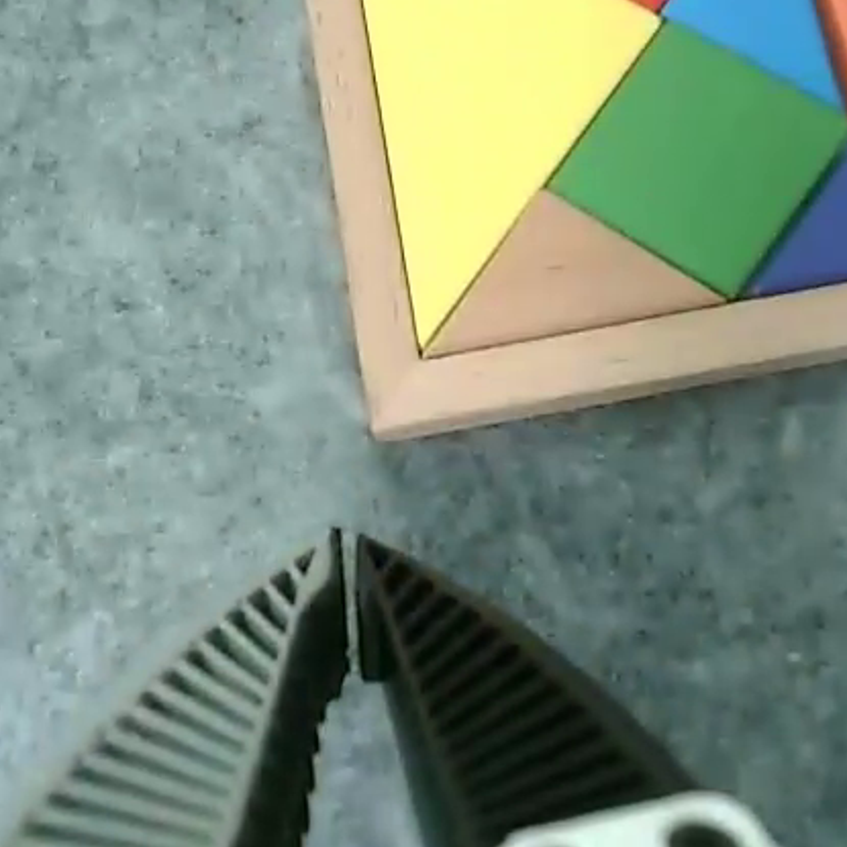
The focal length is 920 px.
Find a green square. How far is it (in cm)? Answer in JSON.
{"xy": [701, 156], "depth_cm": 14.9}
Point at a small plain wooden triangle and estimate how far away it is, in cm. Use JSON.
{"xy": [566, 276], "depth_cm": 15.0}
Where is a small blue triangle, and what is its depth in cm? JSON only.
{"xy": [748, 1], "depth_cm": 15.4}
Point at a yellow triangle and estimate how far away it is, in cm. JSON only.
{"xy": [503, 52], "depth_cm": 15.6}
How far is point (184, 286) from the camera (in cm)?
16.6
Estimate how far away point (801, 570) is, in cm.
14.4
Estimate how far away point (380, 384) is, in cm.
14.8
